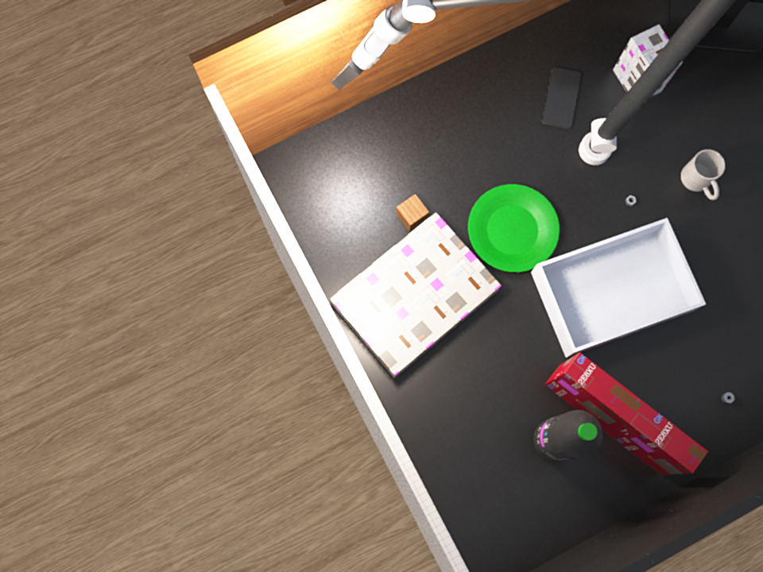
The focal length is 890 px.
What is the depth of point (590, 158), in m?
1.973
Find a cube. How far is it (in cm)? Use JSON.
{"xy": [412, 212], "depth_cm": 192.4}
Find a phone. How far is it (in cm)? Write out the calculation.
Position in the image: (561, 98)
Endpoints: (546, 95), (576, 101)
Size in the image = sqrt((576 - 546)^2 + (101 - 95)^2) = 31 px
Real size ≈ 7.1 cm
Depth = focal length * real size / size in the image = 890 * 7.1 / 31 = 203.8 cm
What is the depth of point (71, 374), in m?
2.696
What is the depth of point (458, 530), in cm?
183.0
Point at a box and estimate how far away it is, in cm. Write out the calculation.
Position in the image: (415, 294)
Endpoints: (361, 339), (468, 249)
Size in the image = sqrt((468 - 361)^2 + (339 - 249)^2) = 140 px
Real size ≈ 30.1 cm
Depth = focal length * real size / size in the image = 890 * 30.1 / 140 = 191.3 cm
